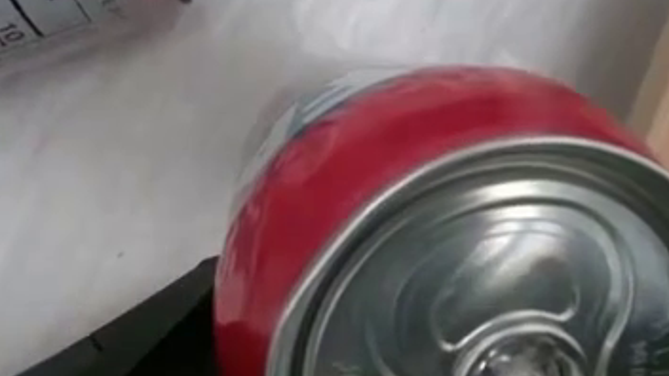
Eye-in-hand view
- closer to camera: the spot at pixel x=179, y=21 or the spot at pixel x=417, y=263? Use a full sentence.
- Depth-wise, of the spot at pixel x=179, y=21 and the spot at pixel x=417, y=263, the nearer is the spot at pixel x=417, y=263.
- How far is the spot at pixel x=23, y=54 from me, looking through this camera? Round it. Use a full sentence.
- The distance between the lens and the spot at pixel x=23, y=54 is 13 cm.
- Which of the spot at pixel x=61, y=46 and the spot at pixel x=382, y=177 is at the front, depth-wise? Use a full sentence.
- When the spot at pixel x=61, y=46 and the spot at pixel x=382, y=177 are compared by distance to the camera, the closer is the spot at pixel x=382, y=177.
